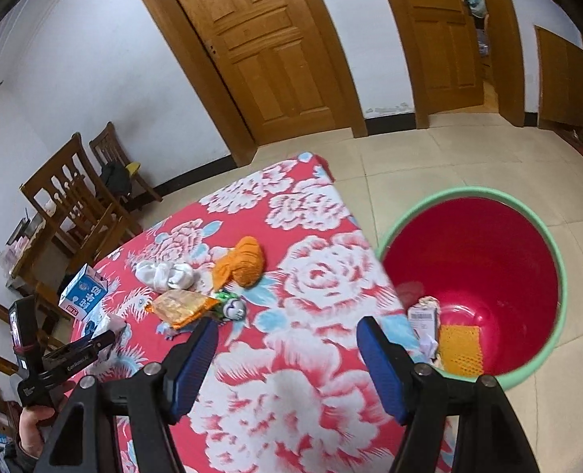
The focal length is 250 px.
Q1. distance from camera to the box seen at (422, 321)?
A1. 34.7 centimeters

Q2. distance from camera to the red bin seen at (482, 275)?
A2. 31.4 centimeters

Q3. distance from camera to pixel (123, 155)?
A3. 172.8 centimeters

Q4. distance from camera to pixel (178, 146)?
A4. 173.2 centimeters

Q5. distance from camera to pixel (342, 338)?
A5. 18.0 centimeters

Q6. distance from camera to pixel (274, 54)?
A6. 137.1 centimeters

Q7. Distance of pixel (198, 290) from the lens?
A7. 27.8 centimeters

